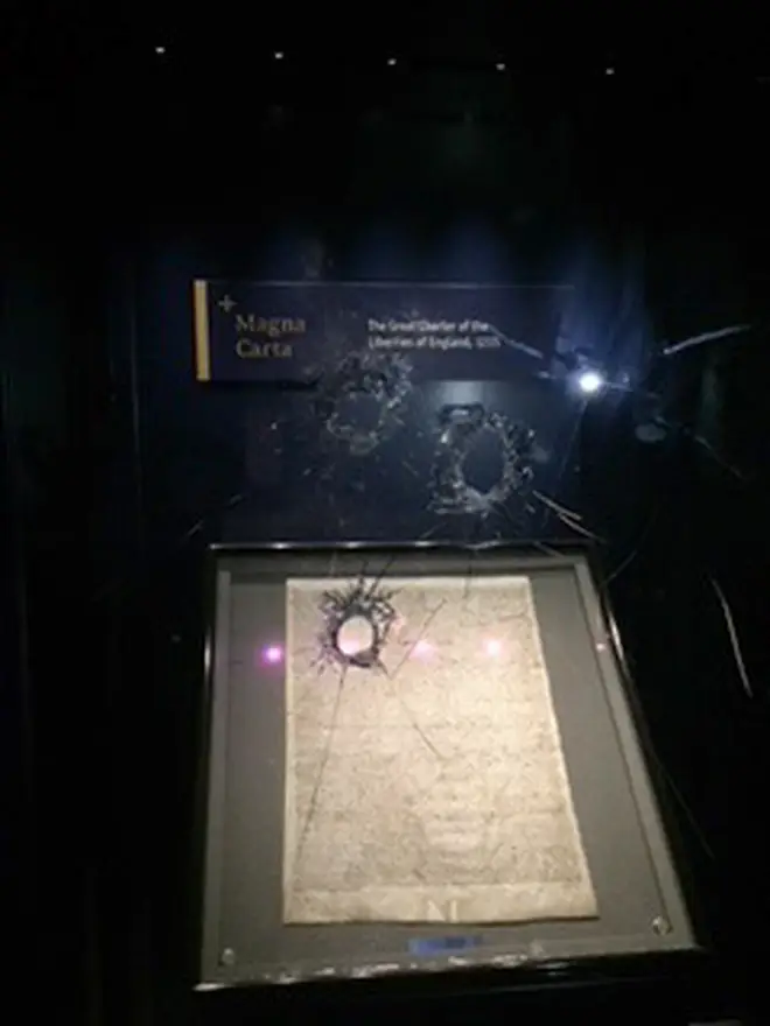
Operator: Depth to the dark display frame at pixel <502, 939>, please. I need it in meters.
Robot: 1.911
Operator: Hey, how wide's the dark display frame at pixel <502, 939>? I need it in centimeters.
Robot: 56.2
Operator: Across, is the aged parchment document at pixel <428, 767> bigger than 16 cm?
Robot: yes
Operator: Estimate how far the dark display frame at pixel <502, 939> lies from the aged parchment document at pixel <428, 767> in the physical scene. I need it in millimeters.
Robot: 219
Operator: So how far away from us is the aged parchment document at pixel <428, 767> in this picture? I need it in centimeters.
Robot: 200.3
